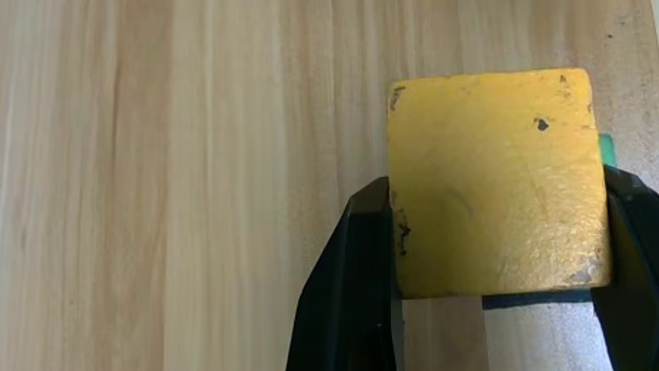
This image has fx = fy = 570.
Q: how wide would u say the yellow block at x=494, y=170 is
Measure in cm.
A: Around 3.8 cm.
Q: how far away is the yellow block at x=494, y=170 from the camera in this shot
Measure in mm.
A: Around 102 mm.
